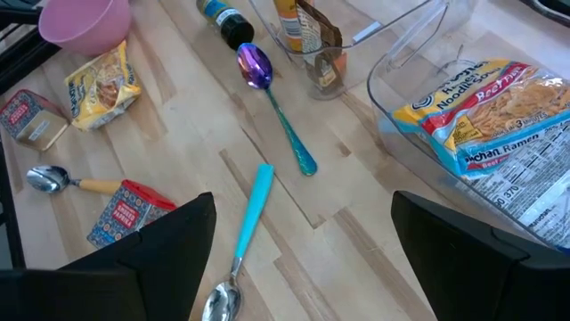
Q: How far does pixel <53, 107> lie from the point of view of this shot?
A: 48.1 centimetres
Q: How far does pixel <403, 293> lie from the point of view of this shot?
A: 27.7 centimetres
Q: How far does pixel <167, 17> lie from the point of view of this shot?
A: 50.3 centimetres
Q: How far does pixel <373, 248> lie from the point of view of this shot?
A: 29.6 centimetres
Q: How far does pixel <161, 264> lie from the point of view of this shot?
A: 6.8 centimetres
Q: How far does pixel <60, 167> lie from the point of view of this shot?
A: 43.9 centimetres
